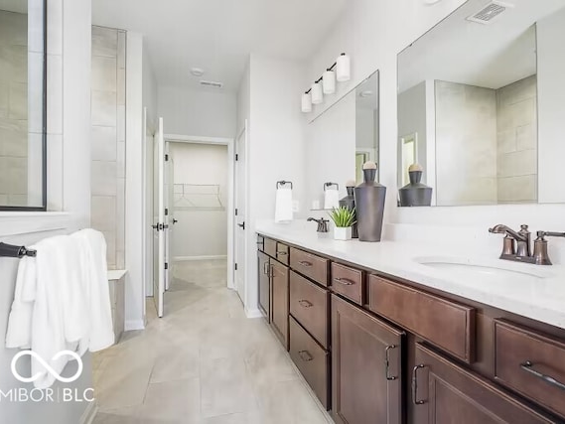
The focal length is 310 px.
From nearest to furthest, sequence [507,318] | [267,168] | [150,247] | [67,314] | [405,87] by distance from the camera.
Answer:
[507,318] < [67,314] < [405,87] < [267,168] < [150,247]

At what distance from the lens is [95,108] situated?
113 inches

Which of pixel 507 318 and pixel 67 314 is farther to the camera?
pixel 67 314

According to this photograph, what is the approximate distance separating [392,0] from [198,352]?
8.94ft

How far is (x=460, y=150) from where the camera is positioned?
1455 mm

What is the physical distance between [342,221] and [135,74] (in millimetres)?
2397

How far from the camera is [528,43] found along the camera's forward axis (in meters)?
1.15

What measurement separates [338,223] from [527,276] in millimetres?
1102

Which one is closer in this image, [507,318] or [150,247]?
[507,318]

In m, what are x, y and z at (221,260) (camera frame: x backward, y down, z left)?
(-6.66, 1.03, 1.27)

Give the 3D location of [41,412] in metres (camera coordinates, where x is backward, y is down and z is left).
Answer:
(-1.10, 0.69, 0.83)

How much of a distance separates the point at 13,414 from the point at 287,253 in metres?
1.48

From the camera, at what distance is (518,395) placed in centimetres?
62

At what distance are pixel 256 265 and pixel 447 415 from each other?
2.52 m

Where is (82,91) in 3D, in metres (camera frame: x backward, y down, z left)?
(-1.46, -0.55, 0.91)

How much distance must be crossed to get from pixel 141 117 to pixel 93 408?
2.34 meters

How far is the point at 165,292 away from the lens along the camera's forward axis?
13.5 feet

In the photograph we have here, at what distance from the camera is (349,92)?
2463 millimetres

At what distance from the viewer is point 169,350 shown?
95.4 inches

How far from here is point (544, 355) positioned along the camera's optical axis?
0.56 m

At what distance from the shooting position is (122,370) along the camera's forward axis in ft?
6.92

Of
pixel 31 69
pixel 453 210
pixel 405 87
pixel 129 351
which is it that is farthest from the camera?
pixel 129 351

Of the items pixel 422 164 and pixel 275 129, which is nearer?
pixel 422 164
